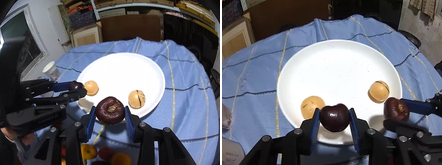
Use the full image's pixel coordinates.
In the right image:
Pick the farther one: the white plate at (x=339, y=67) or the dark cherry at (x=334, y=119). white plate
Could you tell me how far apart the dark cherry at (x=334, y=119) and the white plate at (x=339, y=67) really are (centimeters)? 17.7
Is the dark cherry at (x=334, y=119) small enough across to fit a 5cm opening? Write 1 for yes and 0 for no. 1
